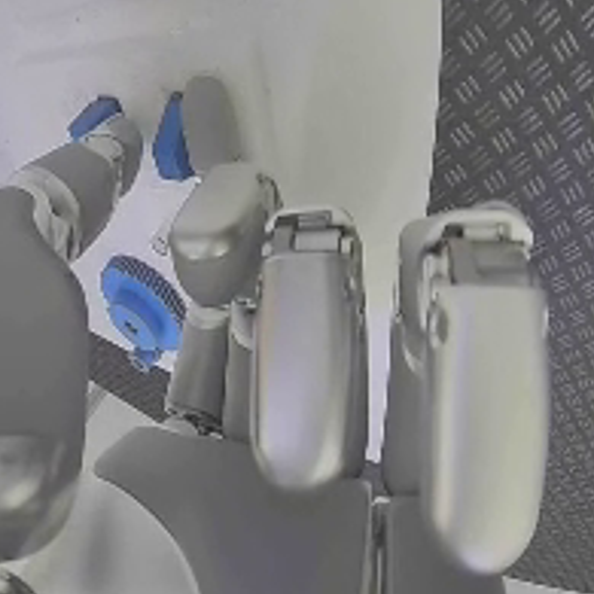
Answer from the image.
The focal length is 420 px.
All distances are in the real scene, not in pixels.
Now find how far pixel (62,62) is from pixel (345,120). 10.9 cm.
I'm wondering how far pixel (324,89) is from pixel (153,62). 5.6 cm.
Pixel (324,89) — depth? 11.2 cm.
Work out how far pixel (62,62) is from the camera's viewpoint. 13.0 cm.
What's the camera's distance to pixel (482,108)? 11.4 cm.
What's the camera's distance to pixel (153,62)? 11.9 cm.
